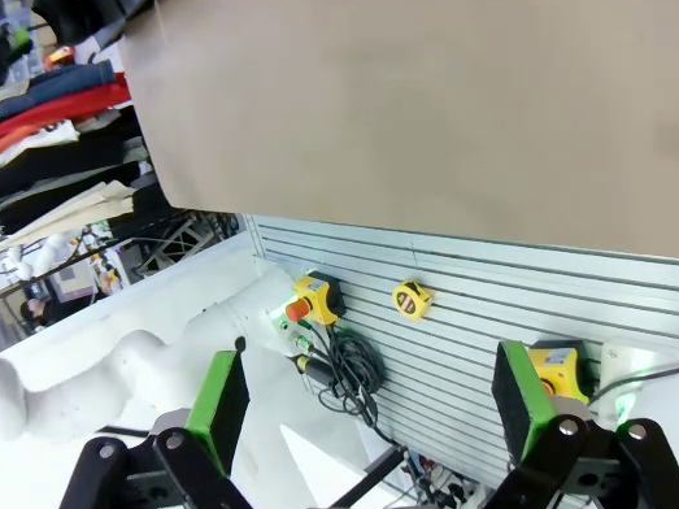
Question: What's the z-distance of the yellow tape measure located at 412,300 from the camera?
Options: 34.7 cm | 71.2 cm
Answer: 71.2 cm

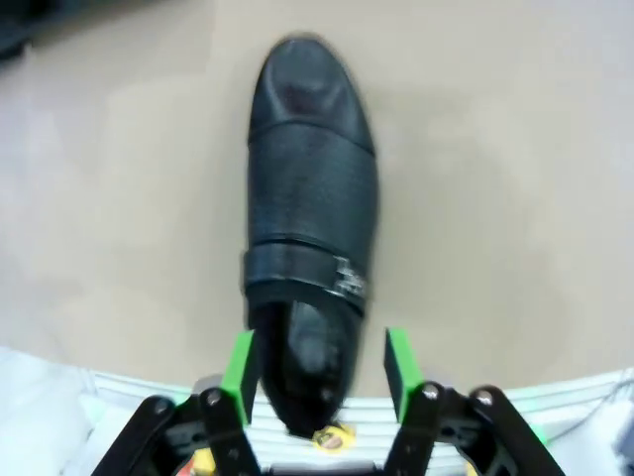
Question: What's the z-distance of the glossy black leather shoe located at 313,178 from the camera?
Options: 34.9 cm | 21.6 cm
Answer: 21.6 cm

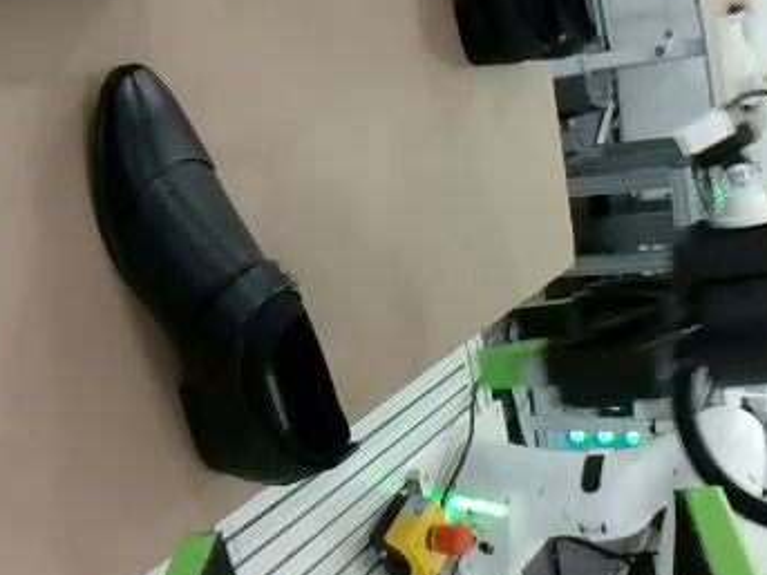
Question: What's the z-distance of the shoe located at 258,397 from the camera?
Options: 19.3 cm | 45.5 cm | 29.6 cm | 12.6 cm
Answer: 45.5 cm

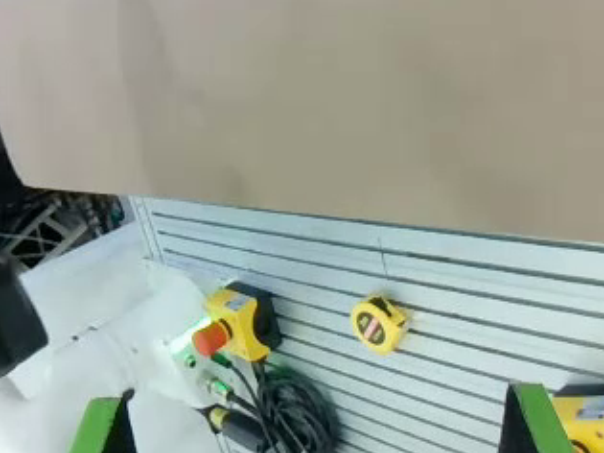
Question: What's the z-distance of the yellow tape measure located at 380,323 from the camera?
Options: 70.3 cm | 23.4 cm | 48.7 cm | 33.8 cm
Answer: 70.3 cm

